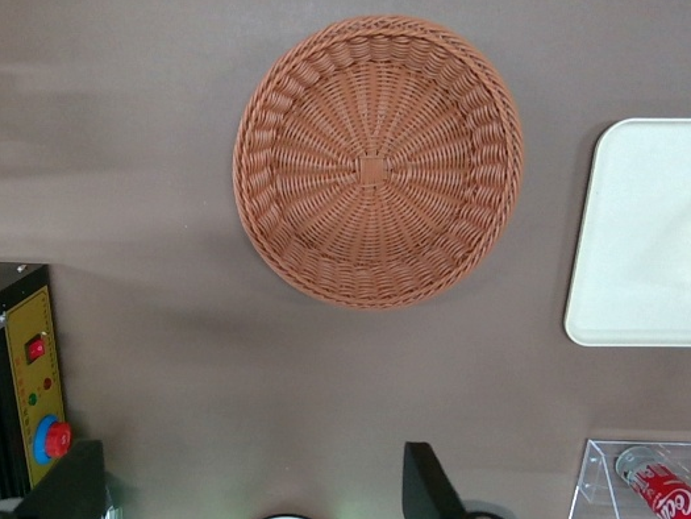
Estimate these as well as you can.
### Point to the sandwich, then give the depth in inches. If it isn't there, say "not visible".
not visible

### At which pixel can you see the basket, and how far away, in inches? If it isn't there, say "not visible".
column 378, row 160, 22in

